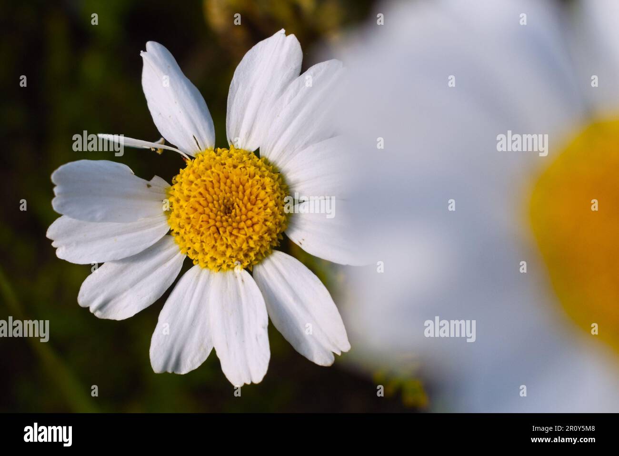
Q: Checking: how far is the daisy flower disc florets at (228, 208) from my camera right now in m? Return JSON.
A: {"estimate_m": 0.091}
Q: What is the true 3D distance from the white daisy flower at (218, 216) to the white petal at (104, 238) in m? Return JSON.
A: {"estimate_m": 0.012}
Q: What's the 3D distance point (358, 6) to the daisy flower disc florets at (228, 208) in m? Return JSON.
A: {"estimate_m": 0.040}
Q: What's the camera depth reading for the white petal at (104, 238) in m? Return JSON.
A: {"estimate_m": 0.091}
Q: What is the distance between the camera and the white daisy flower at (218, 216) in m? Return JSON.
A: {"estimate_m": 0.090}
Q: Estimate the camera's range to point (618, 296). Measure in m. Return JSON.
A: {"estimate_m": 0.070}
